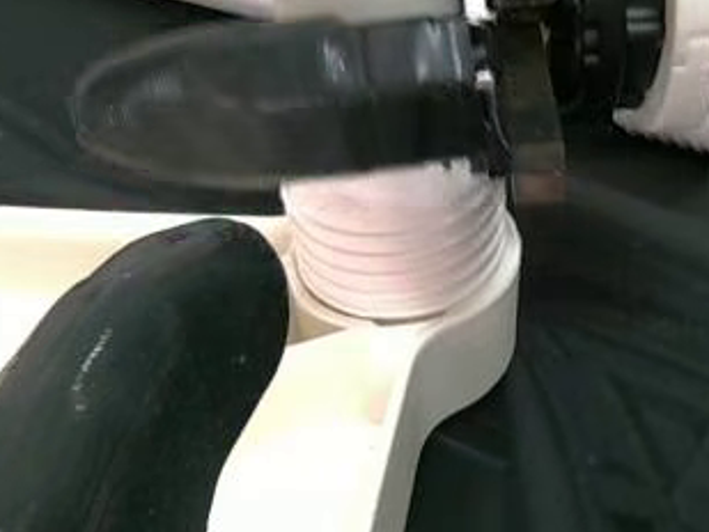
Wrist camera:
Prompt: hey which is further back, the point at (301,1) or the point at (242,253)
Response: point at (301,1)

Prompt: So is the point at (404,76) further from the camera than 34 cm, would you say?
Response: No.

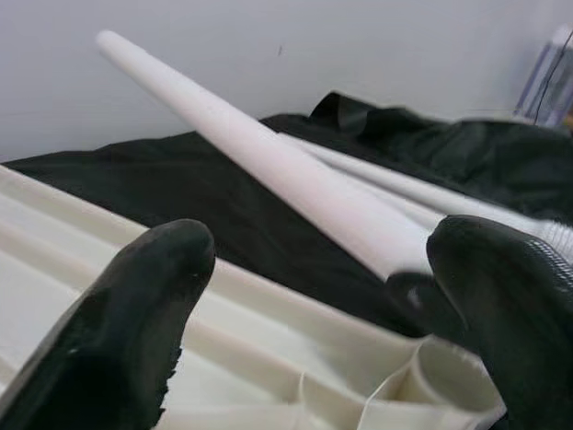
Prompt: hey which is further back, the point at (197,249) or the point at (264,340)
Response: point at (264,340)

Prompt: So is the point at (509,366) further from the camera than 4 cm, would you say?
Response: Yes.

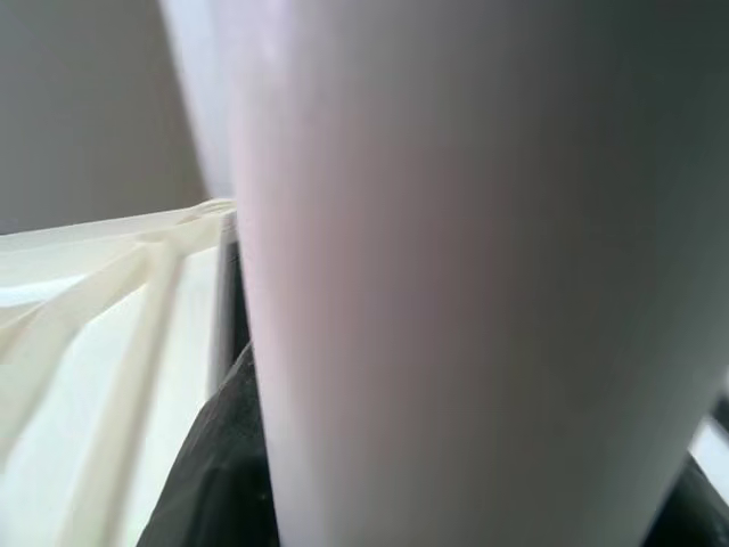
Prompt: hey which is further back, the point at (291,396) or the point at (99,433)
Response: point at (99,433)

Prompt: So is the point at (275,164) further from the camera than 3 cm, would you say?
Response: Yes.

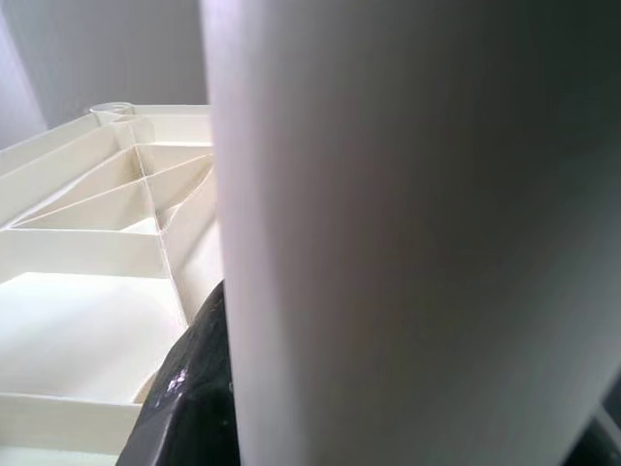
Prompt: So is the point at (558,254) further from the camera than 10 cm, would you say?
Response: No.

